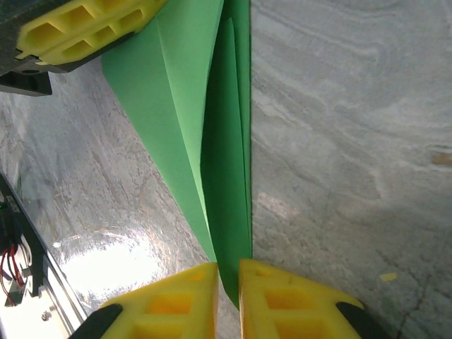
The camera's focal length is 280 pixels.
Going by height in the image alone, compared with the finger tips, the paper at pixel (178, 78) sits higher.
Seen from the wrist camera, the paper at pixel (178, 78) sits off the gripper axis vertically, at 59 millimeters up.
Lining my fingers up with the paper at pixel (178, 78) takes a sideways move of 19 millimeters left.
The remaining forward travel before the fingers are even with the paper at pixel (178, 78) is 38 millimeters.
